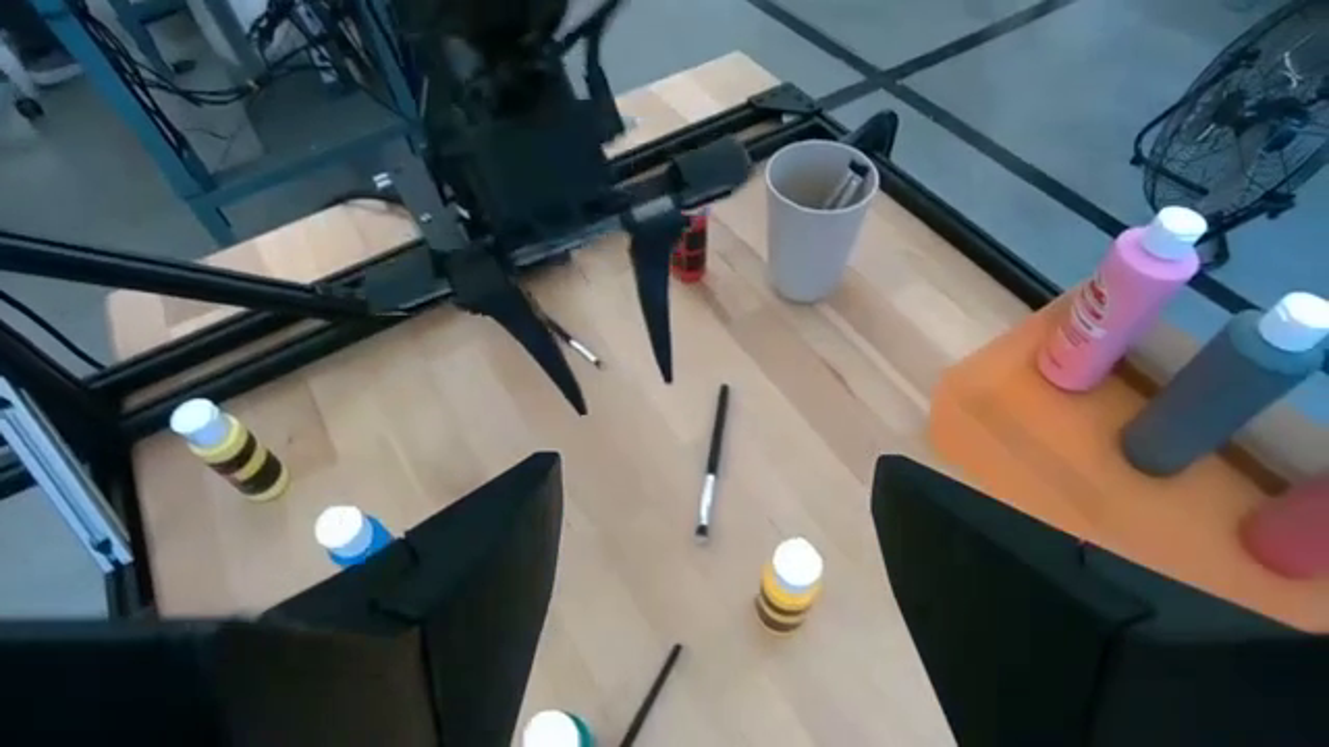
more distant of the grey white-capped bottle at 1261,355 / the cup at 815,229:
the cup
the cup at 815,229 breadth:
71 millimetres
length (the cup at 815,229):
130 millimetres
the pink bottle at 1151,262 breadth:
51 millimetres
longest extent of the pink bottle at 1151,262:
160 millimetres
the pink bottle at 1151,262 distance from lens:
436 millimetres
